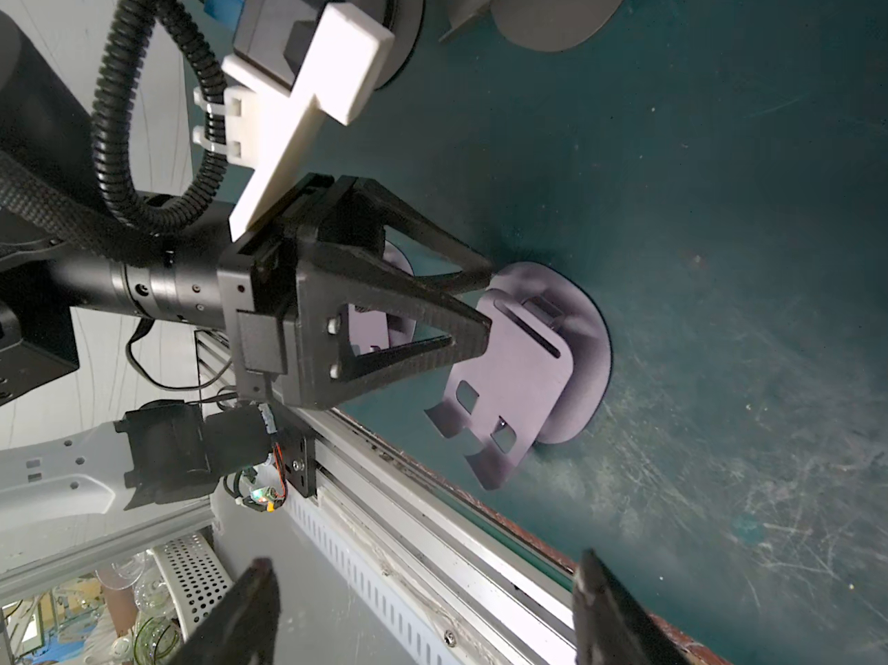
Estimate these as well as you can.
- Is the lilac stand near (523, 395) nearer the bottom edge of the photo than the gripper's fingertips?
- No.
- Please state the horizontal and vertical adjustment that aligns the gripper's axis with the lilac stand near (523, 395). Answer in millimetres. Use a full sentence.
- In the gripper's own frame, pointing the fingers straight at the lilac stand near (523, 395) calls for a shift of 46 mm right and 45 mm down.
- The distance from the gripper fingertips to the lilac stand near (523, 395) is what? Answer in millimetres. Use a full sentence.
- Measured from the fingertips, the lilac stand near (523, 395) is 143 mm away.
